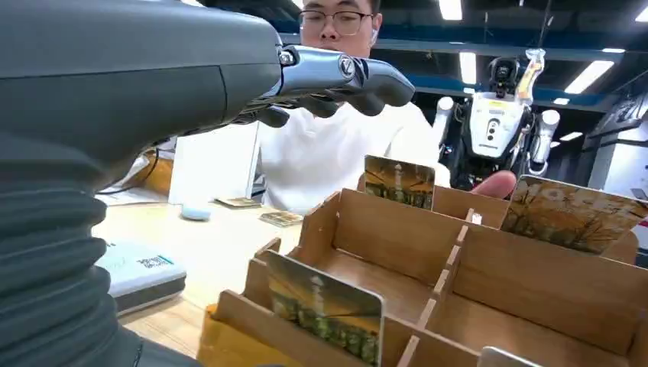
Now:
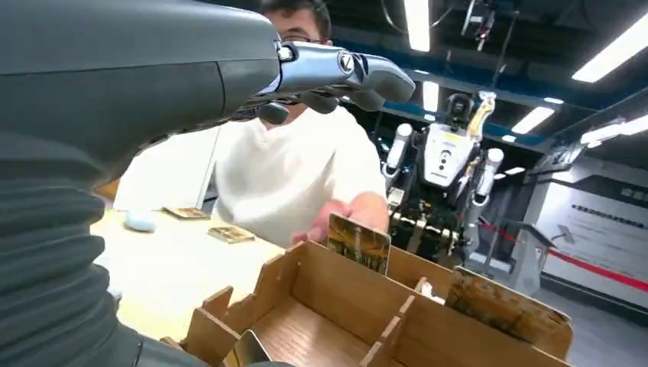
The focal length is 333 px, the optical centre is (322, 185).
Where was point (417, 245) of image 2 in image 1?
hidden
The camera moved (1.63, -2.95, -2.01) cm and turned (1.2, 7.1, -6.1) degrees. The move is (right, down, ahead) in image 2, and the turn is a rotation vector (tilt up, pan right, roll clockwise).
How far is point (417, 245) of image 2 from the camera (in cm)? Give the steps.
Same point in image 1: hidden, so can't triangulate
Estimated depth ≈ 213.6 cm
